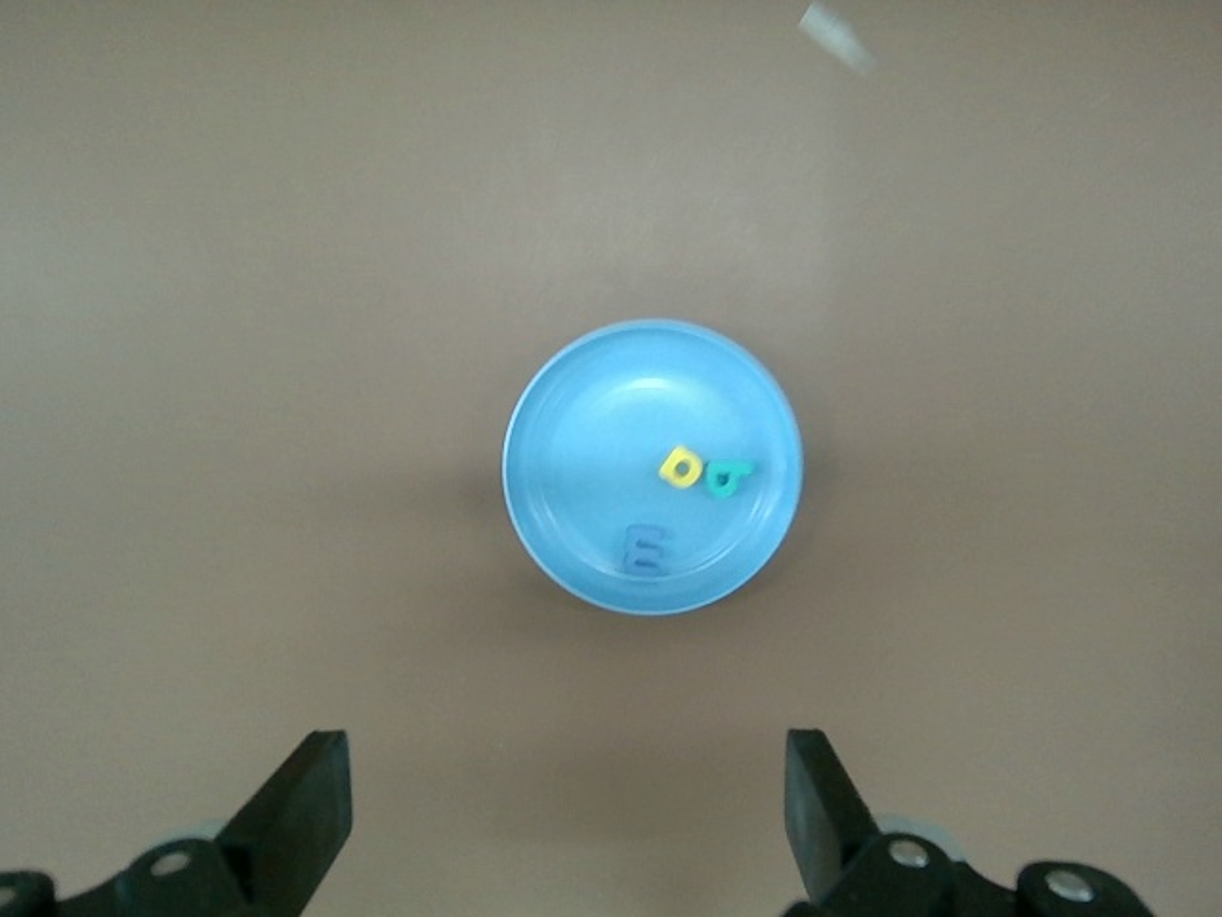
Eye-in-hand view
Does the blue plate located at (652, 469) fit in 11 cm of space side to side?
No
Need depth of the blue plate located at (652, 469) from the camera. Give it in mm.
509
